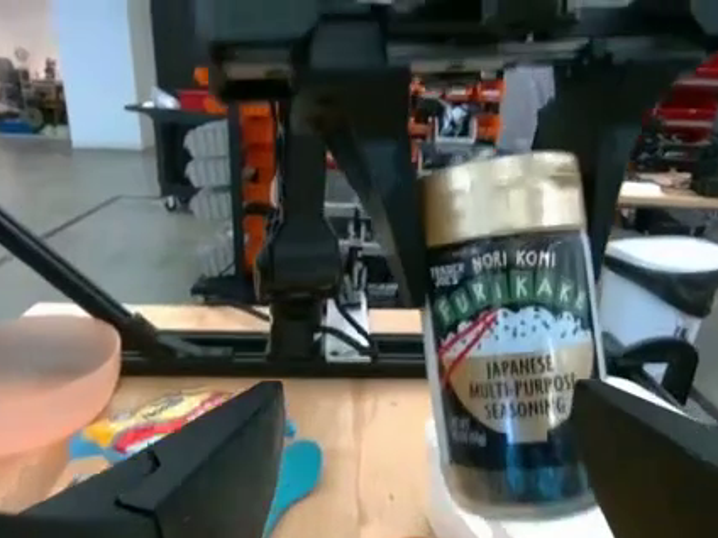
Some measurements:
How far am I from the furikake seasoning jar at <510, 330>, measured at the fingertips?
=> 2.6 in
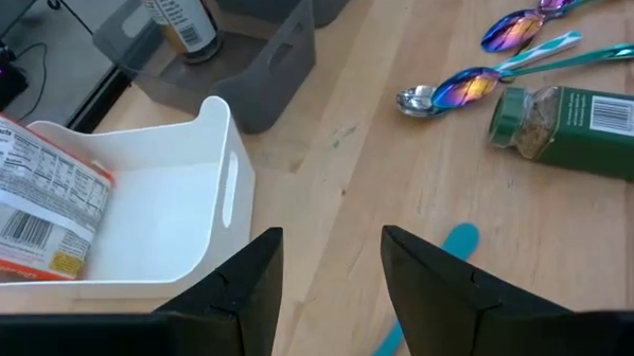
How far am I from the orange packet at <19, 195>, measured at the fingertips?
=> 9.3 in
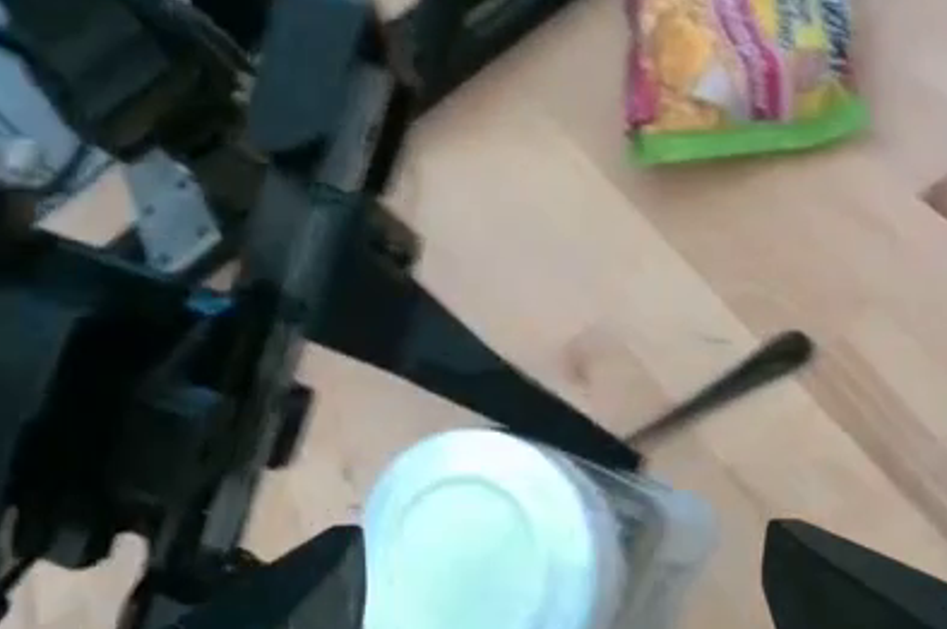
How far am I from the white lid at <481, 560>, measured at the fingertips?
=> 0.7 in
